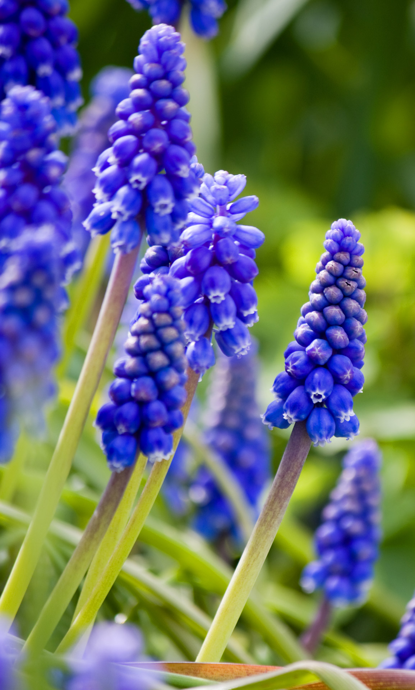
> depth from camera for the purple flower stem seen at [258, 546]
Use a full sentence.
The purple flower stem seen at [258, 546] is at a depth of 22 centimeters.
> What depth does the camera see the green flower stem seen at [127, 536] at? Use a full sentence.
From where the picture was taken, the green flower stem seen at [127, 536] is about 22 centimeters away.
